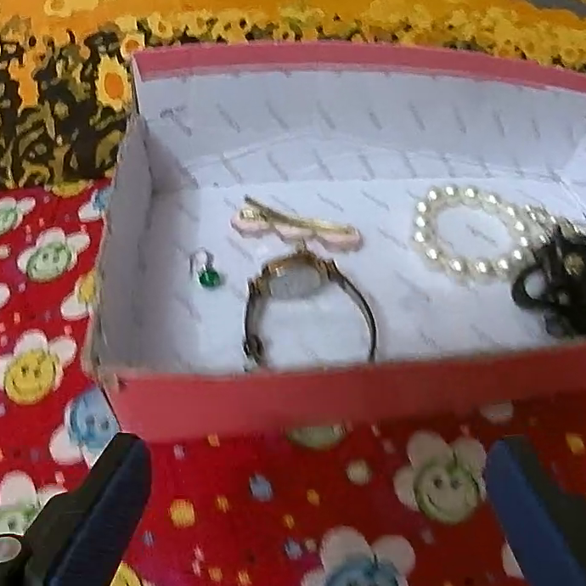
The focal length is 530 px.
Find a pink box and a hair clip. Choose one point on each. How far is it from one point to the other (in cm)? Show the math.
Pink box: pixel (326, 130), depth ≈ 29.0 cm
Hair clip: pixel (256, 218), depth ≈ 27.1 cm
Offset in the image plane ≈ 6.6 cm
Depth offset = 29.0 − 27.1 = 1.9 cm
Straight-line distance = √(offset in the image plane² + depth offset²) = √(6.6² + 1.9²) = 6.9 cm
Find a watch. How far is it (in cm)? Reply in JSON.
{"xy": [298, 276], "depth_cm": 23.1}
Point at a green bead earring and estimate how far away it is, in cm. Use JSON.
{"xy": [208, 276], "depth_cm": 24.5}
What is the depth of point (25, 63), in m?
0.246
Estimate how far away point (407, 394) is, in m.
0.189
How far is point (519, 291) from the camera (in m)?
0.253
